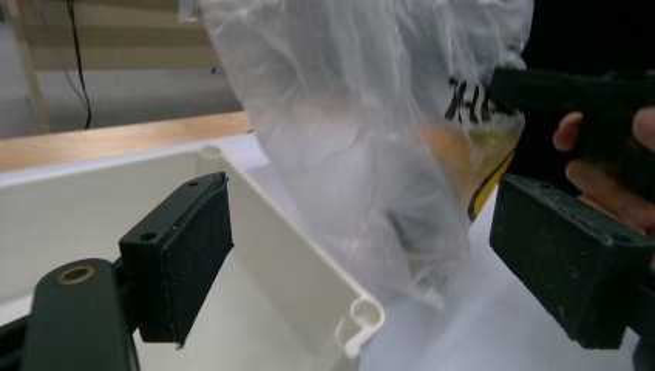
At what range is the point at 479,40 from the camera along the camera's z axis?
21.5 cm

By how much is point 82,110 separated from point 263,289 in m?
1.844

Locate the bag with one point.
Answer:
[348,116]

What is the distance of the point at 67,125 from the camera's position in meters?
1.510

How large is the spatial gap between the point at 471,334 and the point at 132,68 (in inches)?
60.23

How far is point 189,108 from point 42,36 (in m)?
0.811

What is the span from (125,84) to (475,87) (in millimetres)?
2260

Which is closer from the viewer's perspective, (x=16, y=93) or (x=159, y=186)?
(x=159, y=186)

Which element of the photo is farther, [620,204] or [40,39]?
[40,39]

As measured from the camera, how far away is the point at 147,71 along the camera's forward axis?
7.143 feet

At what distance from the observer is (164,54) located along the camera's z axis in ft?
4.596

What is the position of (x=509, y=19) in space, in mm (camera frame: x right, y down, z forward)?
(120, -110, 220)

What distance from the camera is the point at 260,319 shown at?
24.7 cm

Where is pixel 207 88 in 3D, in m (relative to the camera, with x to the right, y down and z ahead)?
(-0.778, -0.628, 2.170)

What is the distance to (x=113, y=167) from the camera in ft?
0.744

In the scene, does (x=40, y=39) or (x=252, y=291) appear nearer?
(x=252, y=291)

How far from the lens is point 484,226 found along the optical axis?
1.335 feet

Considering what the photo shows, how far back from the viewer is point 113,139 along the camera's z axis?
0.414 m
